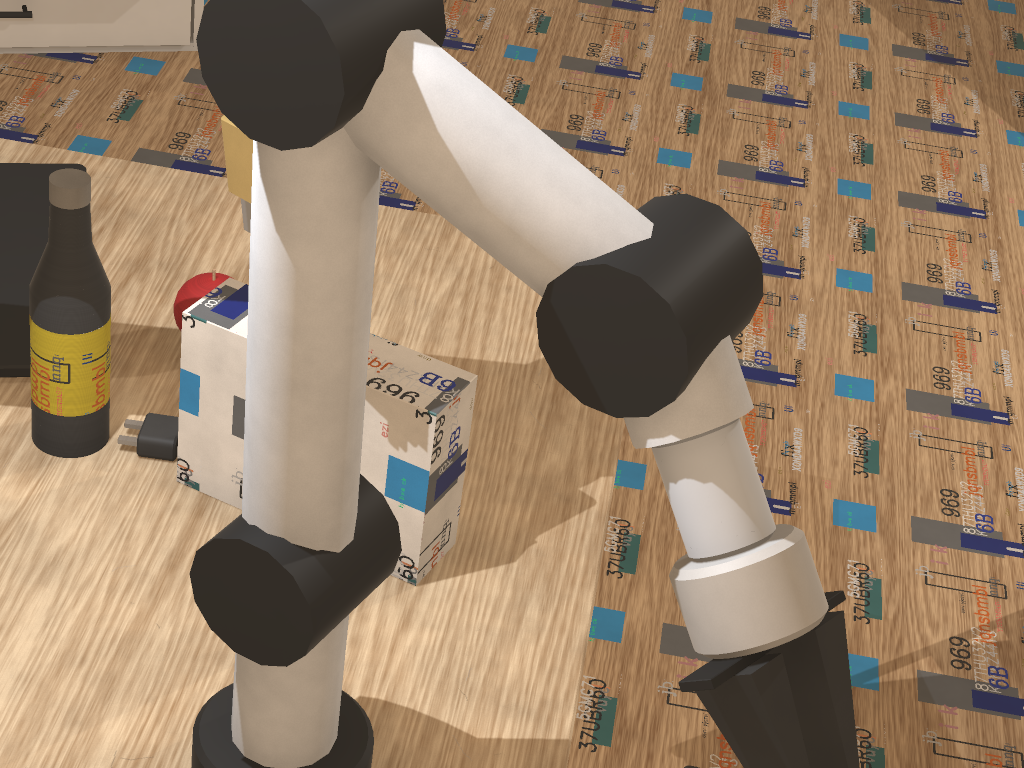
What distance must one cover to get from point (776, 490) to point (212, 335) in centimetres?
134.4

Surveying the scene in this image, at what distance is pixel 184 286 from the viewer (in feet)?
5.58

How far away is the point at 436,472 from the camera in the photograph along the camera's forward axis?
144.9 cm

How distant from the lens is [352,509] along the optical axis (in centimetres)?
119.1

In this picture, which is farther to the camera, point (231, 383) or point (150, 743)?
point (231, 383)

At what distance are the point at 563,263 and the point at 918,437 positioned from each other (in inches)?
73.38

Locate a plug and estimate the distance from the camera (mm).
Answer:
(154, 436), 1574 mm

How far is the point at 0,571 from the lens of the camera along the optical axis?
145.4 centimetres

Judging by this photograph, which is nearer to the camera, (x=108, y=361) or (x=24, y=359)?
(x=108, y=361)

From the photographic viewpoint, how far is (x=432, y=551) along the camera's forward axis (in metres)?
1.50

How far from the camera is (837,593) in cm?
113.5

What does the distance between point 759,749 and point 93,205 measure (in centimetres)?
103.0

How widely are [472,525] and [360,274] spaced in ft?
1.65

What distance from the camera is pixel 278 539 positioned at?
3.856ft

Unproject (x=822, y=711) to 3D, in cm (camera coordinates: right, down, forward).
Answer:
(17.0, 18.0, 111.1)

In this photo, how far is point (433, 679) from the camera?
55.74 inches

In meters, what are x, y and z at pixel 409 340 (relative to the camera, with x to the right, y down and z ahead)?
(-0.089, -0.038, 1.767)

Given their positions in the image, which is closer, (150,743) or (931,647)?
(150,743)
